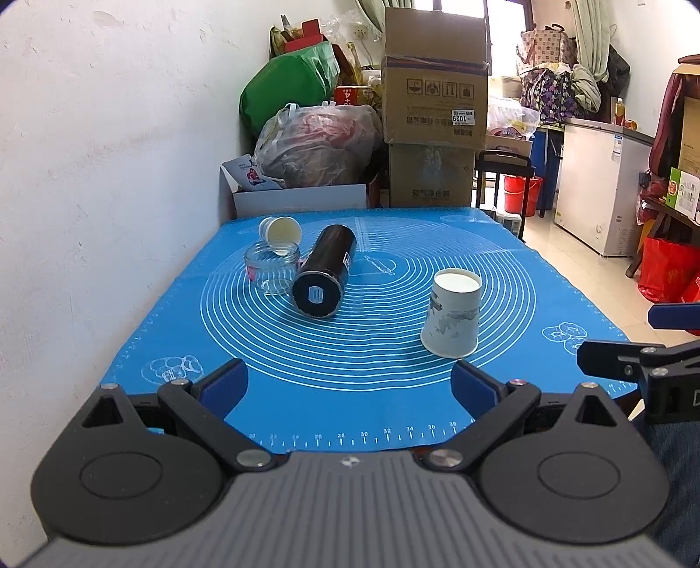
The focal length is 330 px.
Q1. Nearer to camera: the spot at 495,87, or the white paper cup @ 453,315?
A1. white paper cup @ 453,315

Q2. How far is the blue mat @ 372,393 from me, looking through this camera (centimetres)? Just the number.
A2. 30.2

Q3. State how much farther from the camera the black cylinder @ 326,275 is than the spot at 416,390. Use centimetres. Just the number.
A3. 8.7

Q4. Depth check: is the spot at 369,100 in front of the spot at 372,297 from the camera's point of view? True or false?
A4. False.

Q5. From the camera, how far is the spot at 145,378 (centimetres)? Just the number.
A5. 31.5

